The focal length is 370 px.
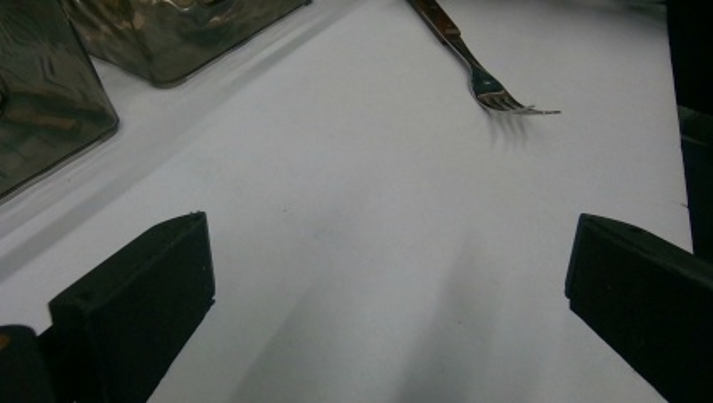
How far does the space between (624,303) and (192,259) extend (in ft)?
0.297

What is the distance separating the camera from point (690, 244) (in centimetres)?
16.7

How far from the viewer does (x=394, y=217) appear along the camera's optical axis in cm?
16.1

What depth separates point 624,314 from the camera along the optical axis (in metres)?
0.072

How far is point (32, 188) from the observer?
0.493 ft

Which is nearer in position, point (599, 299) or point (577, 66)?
point (599, 299)

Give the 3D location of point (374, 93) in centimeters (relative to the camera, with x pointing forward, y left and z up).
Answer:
(21.4, -1.0, 6.4)

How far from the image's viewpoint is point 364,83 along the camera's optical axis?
0.220m

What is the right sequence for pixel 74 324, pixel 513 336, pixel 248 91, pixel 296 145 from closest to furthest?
pixel 74 324 → pixel 513 336 → pixel 296 145 → pixel 248 91

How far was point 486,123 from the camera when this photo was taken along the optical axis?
208 millimetres

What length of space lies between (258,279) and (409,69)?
166 millimetres

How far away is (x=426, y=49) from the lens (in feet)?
0.828

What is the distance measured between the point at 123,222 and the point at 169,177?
0.027 metres

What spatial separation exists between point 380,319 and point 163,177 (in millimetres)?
112

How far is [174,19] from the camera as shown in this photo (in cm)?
18.0

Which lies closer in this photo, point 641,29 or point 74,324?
point 74,324

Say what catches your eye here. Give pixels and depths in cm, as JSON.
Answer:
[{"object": "fork", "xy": [483, 79], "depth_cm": 22.5}]

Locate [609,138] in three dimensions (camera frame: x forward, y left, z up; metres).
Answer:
(0.211, -0.148, 0.037)
